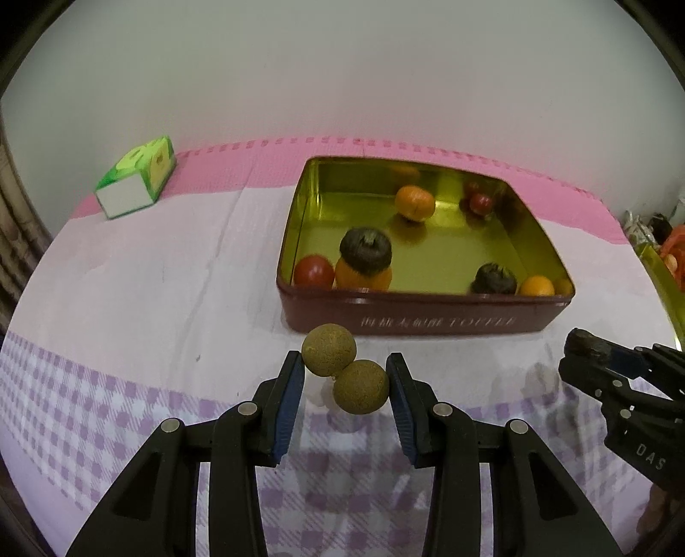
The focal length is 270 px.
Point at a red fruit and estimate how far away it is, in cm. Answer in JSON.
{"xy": [312, 269], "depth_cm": 18.5}
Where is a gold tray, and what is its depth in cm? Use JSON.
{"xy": [439, 256], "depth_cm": 23.7}
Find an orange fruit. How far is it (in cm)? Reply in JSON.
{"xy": [415, 204], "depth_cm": 24.0}
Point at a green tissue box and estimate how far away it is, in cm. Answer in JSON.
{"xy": [134, 182], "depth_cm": 24.9}
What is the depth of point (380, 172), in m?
0.265
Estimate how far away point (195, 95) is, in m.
0.303
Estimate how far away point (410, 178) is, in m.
0.269
